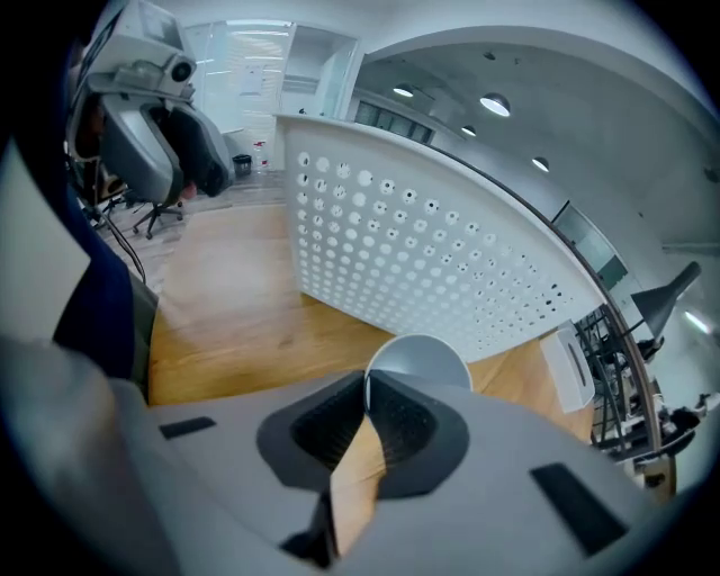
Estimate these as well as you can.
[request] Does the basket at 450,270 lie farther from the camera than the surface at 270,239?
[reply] No
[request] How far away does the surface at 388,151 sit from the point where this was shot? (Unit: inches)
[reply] 3.2 in
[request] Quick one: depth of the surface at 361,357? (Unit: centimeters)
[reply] 21.2 cm
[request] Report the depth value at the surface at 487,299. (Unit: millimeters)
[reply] 138 mm
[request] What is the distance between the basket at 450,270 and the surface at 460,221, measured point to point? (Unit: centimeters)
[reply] 4.4 cm
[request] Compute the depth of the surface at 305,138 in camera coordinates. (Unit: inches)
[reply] 3.5 in
